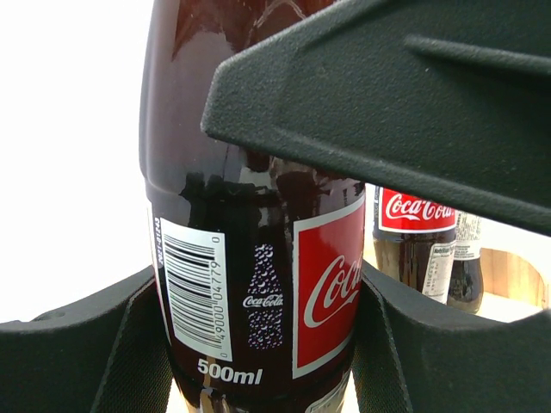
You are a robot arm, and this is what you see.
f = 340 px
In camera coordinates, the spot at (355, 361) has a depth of 11.3 centimeters.
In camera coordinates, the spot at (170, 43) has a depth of 6.7 centimeters.
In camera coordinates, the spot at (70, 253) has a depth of 39.7 centimeters.
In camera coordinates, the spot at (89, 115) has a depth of 39.4 centimeters.
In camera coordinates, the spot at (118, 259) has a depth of 42.8 centimeters.
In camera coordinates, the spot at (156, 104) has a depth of 7.2 centimeters.
